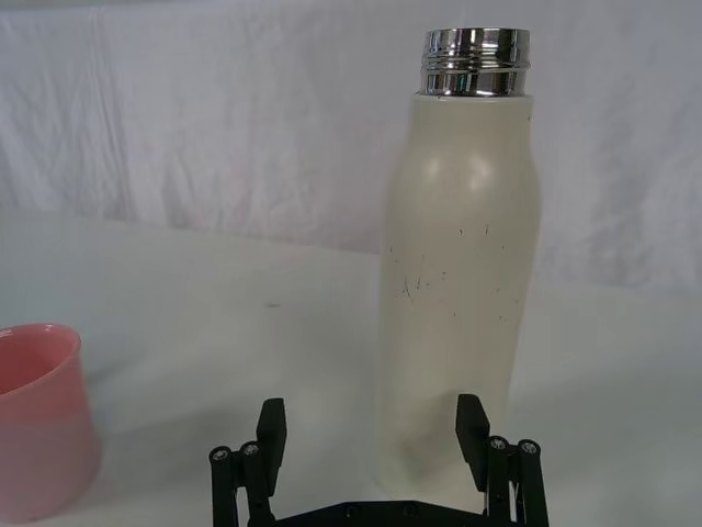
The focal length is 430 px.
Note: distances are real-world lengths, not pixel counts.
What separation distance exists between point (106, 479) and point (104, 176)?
63.5 cm

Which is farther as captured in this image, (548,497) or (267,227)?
(267,227)

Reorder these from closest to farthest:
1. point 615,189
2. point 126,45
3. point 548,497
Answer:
1. point 548,497
2. point 615,189
3. point 126,45

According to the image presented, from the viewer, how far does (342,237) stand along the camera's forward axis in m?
0.634

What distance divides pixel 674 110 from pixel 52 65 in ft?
2.871

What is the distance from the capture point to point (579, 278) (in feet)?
1.807

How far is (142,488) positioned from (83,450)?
0.038m

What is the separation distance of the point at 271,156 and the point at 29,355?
0.445m

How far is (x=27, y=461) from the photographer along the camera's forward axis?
0.663ft

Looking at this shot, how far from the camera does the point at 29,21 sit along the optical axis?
674 mm

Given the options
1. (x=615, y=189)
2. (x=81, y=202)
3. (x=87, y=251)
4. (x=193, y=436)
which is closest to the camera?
(x=193, y=436)

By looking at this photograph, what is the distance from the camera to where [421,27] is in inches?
19.75

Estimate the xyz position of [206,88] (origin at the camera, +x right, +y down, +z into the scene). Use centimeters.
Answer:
(-21.3, -26.2, 61.7)

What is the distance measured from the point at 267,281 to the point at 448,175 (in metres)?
0.361

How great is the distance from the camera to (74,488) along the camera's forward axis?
23.0cm

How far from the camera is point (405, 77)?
52.6 centimetres

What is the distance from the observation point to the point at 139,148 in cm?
69.3

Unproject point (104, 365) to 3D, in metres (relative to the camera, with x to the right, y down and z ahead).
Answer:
(-0.201, 0.076, 0.345)

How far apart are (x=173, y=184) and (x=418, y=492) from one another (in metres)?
0.634

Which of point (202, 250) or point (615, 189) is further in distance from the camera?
point (202, 250)

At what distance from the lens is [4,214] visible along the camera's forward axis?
73.9 centimetres

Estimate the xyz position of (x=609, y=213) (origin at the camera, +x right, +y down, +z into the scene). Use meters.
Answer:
(0.304, -0.068, 0.513)

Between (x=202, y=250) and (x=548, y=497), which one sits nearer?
(x=548, y=497)
